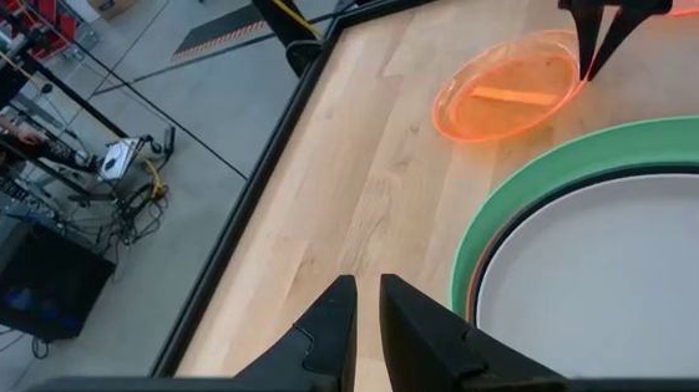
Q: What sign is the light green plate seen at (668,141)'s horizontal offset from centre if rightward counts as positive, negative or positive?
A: Positive
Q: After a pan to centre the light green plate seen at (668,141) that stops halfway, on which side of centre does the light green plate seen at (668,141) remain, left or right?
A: Right
